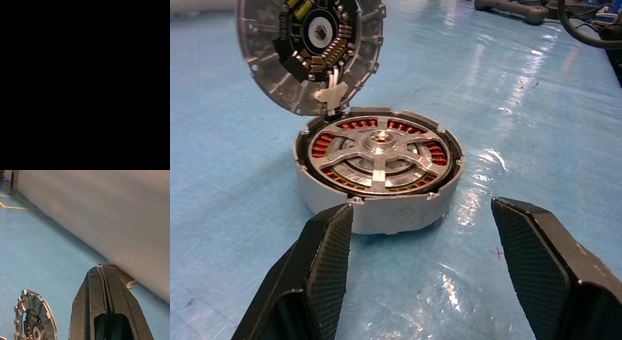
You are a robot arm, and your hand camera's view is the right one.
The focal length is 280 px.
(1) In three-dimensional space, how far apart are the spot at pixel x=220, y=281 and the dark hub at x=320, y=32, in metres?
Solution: Somewhere around 0.135 metres.
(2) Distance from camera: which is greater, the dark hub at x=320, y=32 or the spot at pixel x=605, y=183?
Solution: Looks like the spot at pixel x=605, y=183.
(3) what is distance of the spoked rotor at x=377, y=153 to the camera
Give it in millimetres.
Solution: Roughly 152 millimetres from the viewpoint.
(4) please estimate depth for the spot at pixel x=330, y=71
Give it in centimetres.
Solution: Roughly 17.0 centimetres from the viewpoint.
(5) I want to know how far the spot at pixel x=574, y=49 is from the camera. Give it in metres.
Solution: It's roughly 0.562 metres from the lens.
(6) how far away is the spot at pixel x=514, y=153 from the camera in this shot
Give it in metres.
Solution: Somewhere near 0.233 metres.
